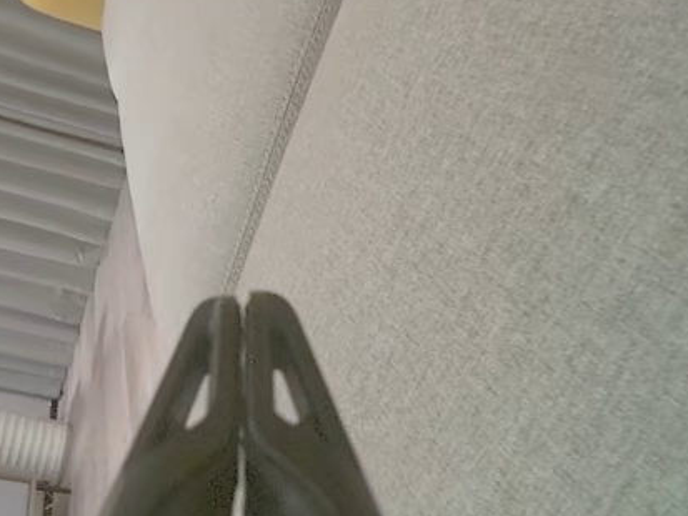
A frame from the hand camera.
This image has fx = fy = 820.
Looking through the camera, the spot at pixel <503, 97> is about 232 millimeters away.
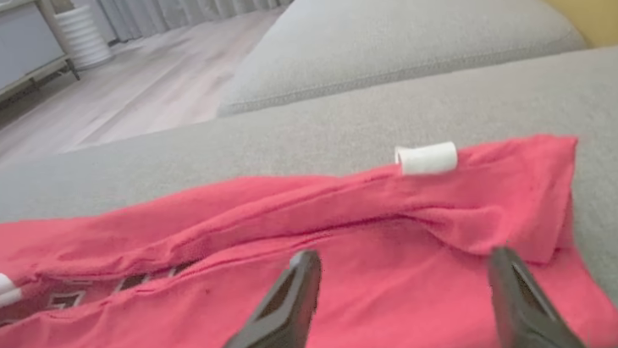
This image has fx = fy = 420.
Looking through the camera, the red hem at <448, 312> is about 150 millimeters away.
